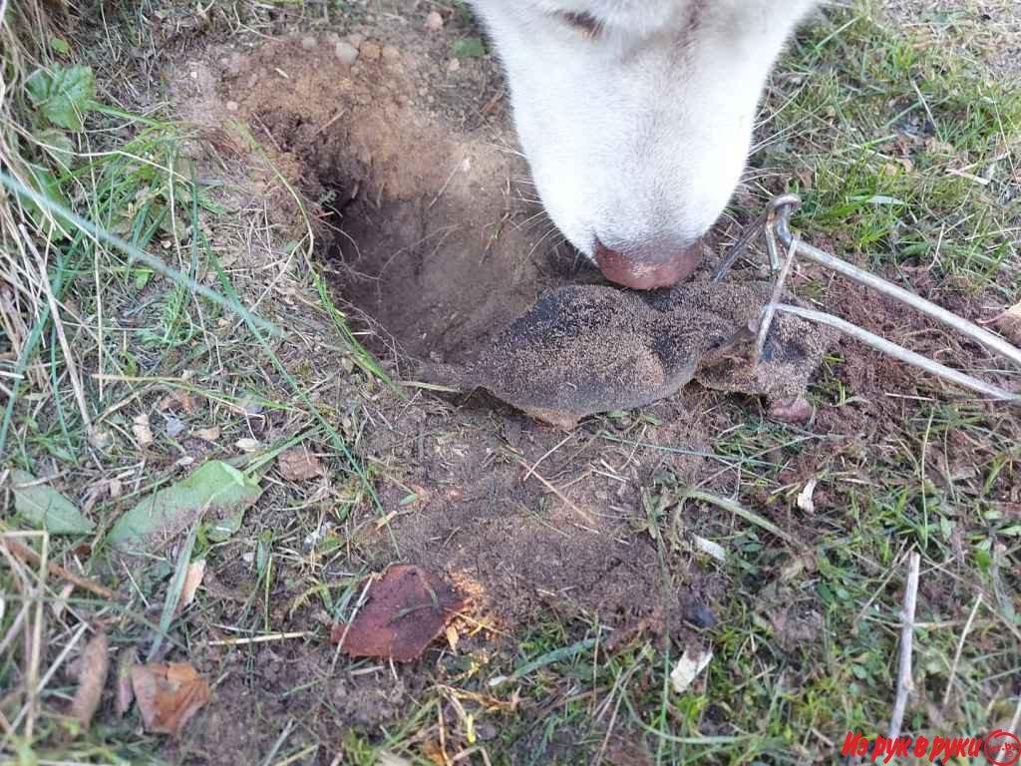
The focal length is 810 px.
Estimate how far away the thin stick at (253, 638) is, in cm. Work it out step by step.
Edges: (207, 644), (312, 632)
True size ≈ 2.9 cm
Size in pixels = √((312 − 207)² + (644 − 632)²) = 106 px
Distance = focal length × true size ÷ size in pixels = 810 × 2.9 ÷ 106 = 22.2 cm
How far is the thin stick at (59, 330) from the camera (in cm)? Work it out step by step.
Edges: (22, 224), (93, 427)
True size ≈ 6.8 cm
Size in pixels = √((93 − 22)² + (427 − 224)²) = 215 px
Distance = focal length × true size ÷ size in pixels = 810 × 6.8 ÷ 215 = 25.6 cm
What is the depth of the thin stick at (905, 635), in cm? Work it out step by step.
Edges: (918, 553), (897, 737)
True size ≈ 5.1 cm
Size in pixels = √((918 − 897)² + (737 − 553)²) = 185 px
Distance = focal length × true size ÷ size in pixels = 810 × 5.1 ÷ 185 = 22.3 cm
